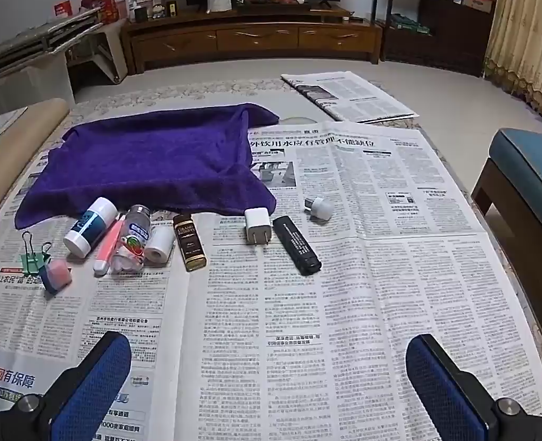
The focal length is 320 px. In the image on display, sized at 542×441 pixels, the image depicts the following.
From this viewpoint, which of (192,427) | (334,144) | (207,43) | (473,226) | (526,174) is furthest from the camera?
(207,43)

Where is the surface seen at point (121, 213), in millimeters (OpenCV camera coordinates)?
(-199, -12, 401)

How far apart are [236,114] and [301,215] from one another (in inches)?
8.98

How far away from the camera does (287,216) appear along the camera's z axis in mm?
381

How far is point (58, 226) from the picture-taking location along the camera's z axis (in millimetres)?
389

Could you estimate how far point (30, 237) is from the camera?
1.229ft

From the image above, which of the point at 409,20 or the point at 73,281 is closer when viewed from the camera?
the point at 73,281

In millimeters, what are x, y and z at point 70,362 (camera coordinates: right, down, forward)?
(-200, 137, 256)

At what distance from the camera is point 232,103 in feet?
2.069

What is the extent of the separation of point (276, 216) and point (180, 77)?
1875mm

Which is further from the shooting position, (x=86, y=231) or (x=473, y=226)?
(x=473, y=226)

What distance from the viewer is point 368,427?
0.220 metres

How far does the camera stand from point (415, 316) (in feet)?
0.964

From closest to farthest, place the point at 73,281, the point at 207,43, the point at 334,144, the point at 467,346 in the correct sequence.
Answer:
the point at 467,346, the point at 73,281, the point at 334,144, the point at 207,43

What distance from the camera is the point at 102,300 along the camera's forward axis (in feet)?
1.015

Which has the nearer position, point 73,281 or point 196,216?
point 73,281

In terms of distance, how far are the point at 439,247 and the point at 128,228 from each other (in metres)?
0.365

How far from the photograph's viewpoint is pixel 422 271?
1.098 feet

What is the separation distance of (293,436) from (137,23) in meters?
2.438

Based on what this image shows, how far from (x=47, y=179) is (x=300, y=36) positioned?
6.762 feet

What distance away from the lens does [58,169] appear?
1.496ft

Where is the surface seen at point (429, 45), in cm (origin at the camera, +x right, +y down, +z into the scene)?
(125.4, -141.4, 209.5)

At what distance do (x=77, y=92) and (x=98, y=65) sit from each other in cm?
26.9
